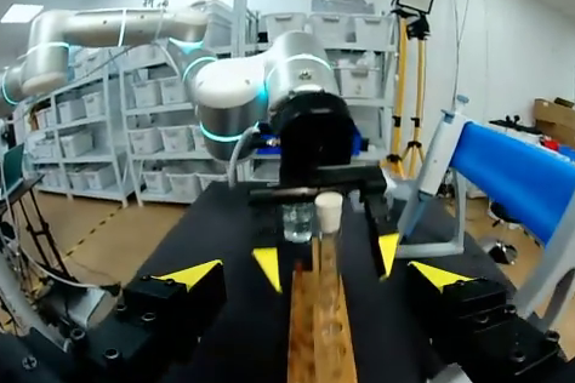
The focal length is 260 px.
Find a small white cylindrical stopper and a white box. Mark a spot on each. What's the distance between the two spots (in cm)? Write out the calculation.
Small white cylindrical stopper: at (329, 201), depth ≈ 19.6 cm
White box: at (146, 139), depth ≈ 188.7 cm
Gap in the image plane ≈ 155.4 cm
Depth gap = 188.7 − 19.6 = 169.1 cm
Straight-line distance = √(gap in the image plane² + depth gap²) = √(155.4² + 169.1²) = 229.7 cm
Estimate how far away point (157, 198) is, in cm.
211.3
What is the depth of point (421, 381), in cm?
21.1
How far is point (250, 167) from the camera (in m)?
2.017
